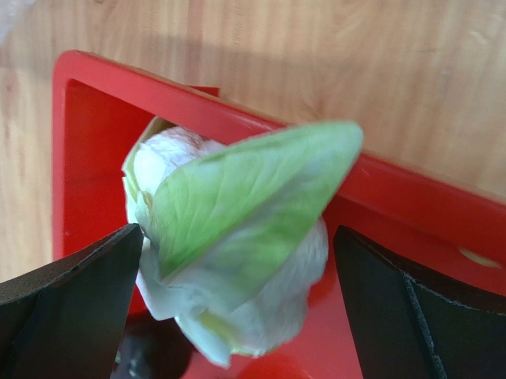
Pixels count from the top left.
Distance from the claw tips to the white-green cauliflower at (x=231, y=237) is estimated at 2.0 inches.
